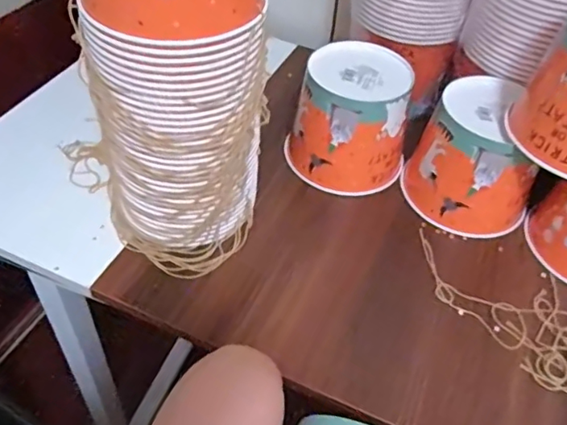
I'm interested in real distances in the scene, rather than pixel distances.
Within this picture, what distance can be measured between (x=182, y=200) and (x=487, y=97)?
38.7cm

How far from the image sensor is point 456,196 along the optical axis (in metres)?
0.655

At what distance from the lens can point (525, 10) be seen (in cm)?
64.6

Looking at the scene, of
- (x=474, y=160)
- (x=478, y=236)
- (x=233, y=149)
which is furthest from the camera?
(x=478, y=236)

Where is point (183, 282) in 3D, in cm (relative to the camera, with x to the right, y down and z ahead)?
(-11.1, 7.7, 60.4)

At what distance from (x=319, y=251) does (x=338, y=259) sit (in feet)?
0.081

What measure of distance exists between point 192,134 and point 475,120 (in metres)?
0.325

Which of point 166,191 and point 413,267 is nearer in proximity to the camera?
point 166,191

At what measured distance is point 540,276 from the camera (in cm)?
64.5

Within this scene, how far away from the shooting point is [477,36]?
0.698 meters

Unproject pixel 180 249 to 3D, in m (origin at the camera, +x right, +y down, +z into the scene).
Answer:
(-0.118, 0.043, 0.624)

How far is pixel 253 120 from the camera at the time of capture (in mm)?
557

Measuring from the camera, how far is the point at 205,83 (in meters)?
0.489

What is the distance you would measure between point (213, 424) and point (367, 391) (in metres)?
0.179

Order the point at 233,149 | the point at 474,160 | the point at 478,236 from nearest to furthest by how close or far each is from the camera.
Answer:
the point at 233,149 < the point at 474,160 < the point at 478,236

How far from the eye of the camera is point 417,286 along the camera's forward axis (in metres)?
0.624

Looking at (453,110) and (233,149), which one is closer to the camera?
(233,149)

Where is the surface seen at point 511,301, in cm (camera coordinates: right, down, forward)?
(25.5, 10.0, 61.4)

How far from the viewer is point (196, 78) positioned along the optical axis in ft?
1.593

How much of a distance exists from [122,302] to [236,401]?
20.8 centimetres

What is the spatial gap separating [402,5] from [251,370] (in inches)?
20.14

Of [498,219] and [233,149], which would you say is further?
[498,219]

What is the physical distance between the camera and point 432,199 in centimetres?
67.5
